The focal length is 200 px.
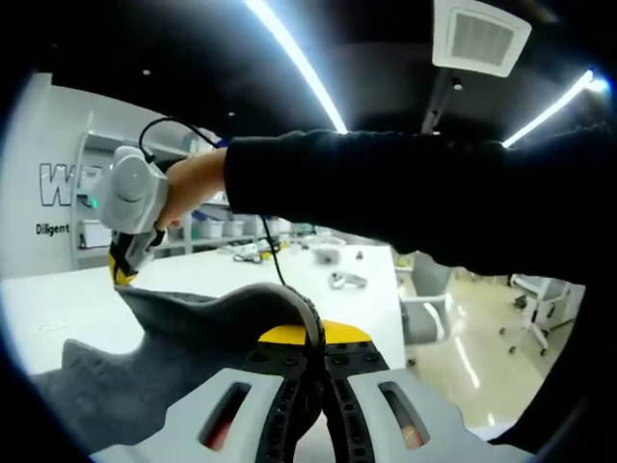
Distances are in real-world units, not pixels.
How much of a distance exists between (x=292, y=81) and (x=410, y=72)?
5.340 ft

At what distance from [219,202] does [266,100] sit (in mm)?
1728

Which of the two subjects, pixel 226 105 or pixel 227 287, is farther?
pixel 226 105

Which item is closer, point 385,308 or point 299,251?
point 385,308

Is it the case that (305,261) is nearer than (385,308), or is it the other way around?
(385,308)

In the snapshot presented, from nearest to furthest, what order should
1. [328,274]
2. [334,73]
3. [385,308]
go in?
[385,308], [328,274], [334,73]

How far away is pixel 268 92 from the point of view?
2433mm

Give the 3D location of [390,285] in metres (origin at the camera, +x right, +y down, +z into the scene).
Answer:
(0.275, 0.189, 0.656)

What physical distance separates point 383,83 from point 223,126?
108.68 inches

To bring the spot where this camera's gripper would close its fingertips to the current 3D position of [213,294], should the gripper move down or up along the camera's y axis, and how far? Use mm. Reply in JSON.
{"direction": "down", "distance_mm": 131}

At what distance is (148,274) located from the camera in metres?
0.608

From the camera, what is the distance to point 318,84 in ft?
6.321

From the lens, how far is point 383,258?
1203mm

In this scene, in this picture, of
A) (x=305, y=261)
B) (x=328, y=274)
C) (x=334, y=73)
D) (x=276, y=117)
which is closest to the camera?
(x=328, y=274)

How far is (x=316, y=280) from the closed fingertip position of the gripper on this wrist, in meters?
0.626

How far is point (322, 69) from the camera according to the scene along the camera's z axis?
2033 millimetres

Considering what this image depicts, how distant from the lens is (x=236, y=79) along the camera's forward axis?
2.004 m

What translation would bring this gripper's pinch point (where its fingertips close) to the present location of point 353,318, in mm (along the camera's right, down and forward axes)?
(95, 146, 295)

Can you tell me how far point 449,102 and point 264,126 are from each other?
330.6cm

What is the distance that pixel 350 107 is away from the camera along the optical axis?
9.718 ft

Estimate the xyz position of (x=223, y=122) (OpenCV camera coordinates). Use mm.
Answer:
(-1537, -1883, 2930)

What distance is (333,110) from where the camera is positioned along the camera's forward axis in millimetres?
2558

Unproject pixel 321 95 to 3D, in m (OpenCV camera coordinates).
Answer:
(0.121, -1.705, 2.175)

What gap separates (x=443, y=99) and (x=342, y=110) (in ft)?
5.750

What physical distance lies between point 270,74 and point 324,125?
1.766 metres

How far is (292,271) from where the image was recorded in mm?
861

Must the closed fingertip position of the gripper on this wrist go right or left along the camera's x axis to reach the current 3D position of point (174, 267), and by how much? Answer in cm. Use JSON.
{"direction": "left", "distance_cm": 62.3}
